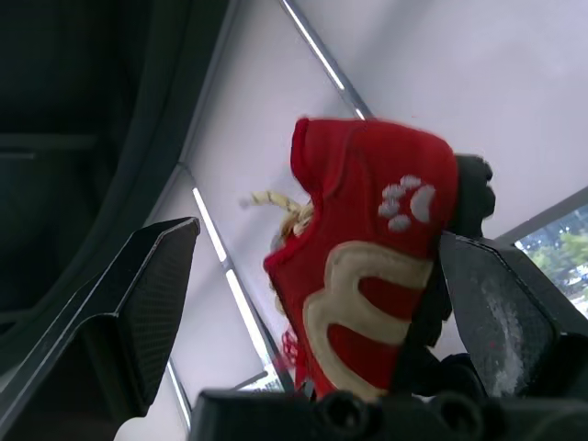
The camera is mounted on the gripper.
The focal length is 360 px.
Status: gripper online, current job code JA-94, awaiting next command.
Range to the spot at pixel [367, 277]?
Roughly 116 mm
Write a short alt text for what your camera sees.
A soft red item with a cream letter-like shape sits between two black gripper fingers, in front of pale panels.
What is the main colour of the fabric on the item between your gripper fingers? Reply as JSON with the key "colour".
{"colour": "red"}
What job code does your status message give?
The current job code is JA-94.
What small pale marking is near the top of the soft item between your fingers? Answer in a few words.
A paw print
